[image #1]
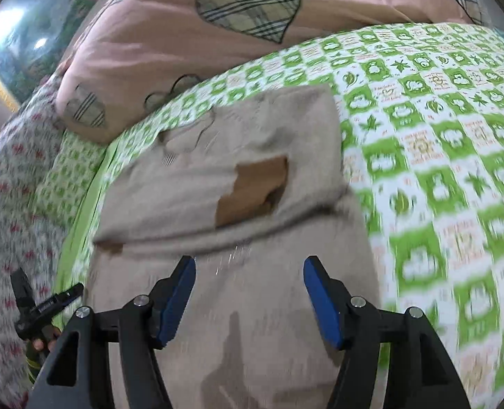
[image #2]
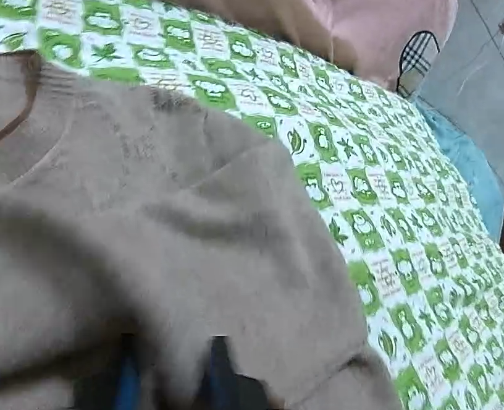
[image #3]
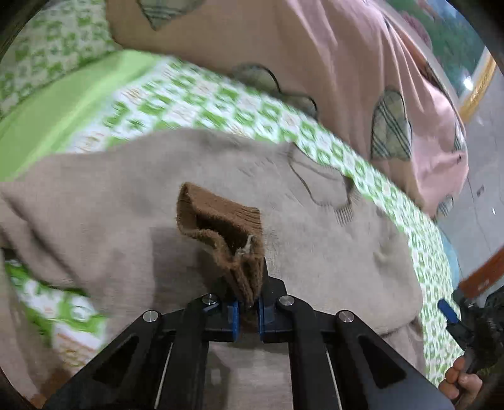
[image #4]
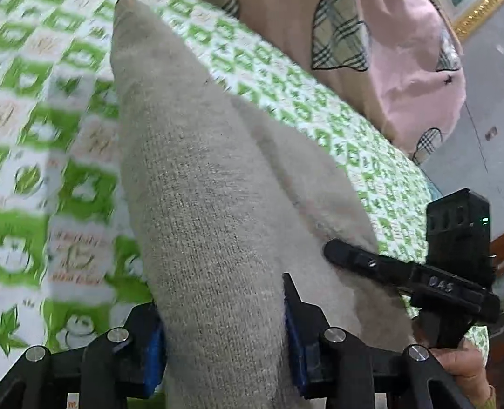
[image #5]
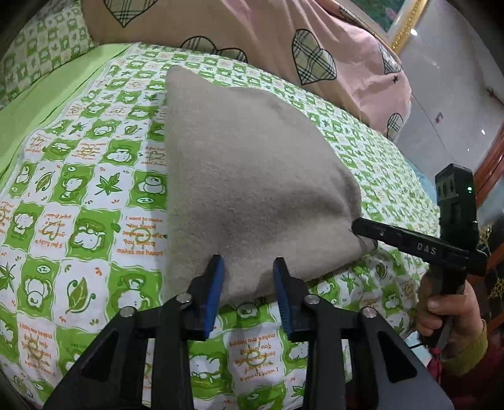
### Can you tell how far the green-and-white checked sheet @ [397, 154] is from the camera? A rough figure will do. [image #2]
0.48 m.

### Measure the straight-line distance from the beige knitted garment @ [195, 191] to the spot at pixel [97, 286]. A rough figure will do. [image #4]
0.09 m.

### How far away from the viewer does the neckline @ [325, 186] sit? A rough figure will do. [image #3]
0.26 m.

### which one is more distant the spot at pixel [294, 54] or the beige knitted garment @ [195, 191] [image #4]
The spot at pixel [294, 54].

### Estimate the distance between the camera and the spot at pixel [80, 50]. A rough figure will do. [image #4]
0.21 m.

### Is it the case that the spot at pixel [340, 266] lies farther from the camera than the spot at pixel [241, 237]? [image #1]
No.

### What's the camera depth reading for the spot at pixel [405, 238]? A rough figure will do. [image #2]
0.36 m.

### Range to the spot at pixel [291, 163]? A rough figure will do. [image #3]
0.25 m.

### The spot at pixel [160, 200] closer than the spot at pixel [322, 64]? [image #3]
Yes.

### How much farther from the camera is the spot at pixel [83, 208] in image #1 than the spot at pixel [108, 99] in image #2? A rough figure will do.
0.33 m.

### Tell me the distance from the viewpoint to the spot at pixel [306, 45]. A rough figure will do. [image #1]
0.32 m.

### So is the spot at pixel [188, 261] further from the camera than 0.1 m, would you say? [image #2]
Yes.

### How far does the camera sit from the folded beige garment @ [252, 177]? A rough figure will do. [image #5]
0.13 m.

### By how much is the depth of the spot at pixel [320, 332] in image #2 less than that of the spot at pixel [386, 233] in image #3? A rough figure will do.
0.07 m.

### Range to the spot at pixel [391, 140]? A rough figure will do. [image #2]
0.50 m.

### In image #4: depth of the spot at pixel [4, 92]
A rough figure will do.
0.14 m.

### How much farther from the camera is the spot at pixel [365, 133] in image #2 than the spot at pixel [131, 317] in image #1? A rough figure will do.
0.39 m.

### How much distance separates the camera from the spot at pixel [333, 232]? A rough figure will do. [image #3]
0.22 m.

